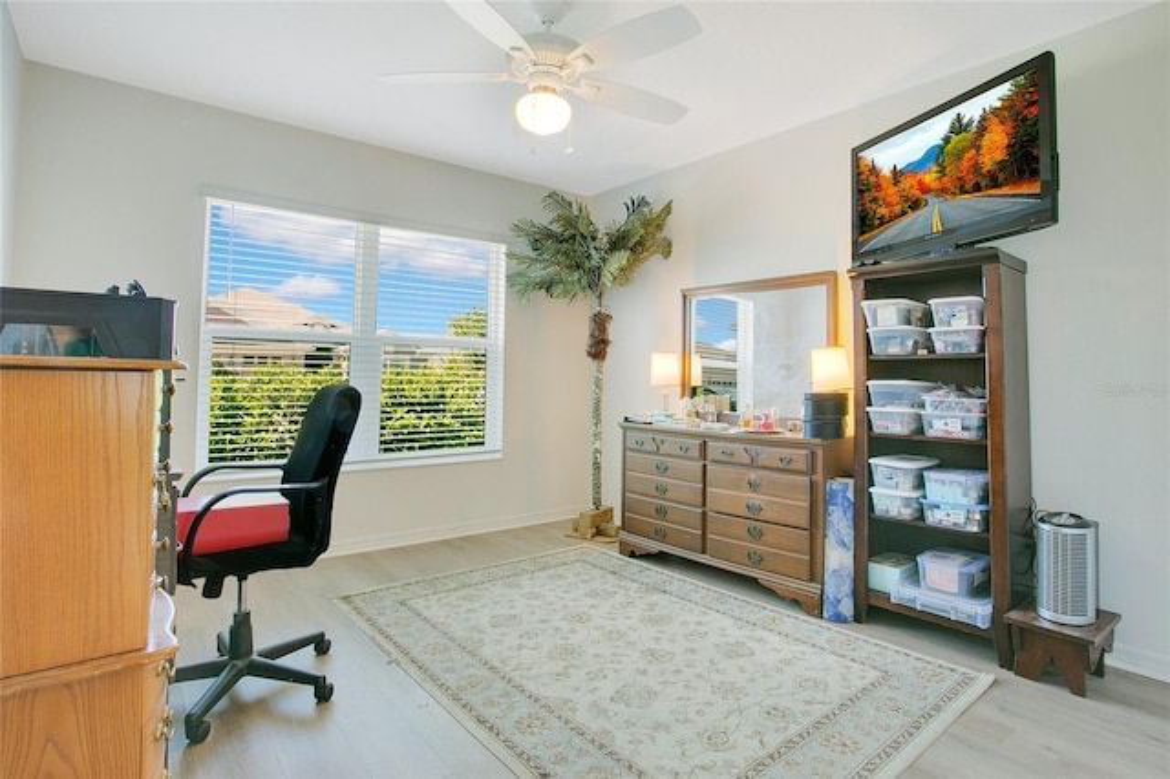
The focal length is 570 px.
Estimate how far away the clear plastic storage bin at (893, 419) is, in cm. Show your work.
Edges: (868, 419), (921, 422)
True size ≈ 24.7 cm
Size in the image = √((921 − 868)² + (422 − 419)²) = 53 px
Distance = focal length × true size ÷ size in the image = 570 × 24.7 ÷ 53 = 265.6 cm
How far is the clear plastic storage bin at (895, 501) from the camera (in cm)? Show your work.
Edges: (871, 501), (921, 507)
True size ≈ 23.6 cm
Size in the image = √((921 − 871)² + (507 − 501)²) = 50 px
Distance = focal length × true size ÷ size in the image = 570 × 23.6 ÷ 50 = 269.0 cm
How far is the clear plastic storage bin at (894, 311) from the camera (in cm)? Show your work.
Edges: (863, 313), (928, 312)
True size ≈ 31.1 cm
Size in the image = √((928 − 863)² + (313 − 312)²) = 65 px
Distance = focal length × true size ÷ size in the image = 570 × 31.1 ÷ 65 = 272.7 cm
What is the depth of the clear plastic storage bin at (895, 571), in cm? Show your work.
Edges: (867, 573), (916, 573)
True size ≈ 23.9 cm
Size in the image = 916 − 867 = 49 px
Distance = focal length × true size ÷ size in the image = 570 × 23.9 ÷ 49 = 278.0 cm
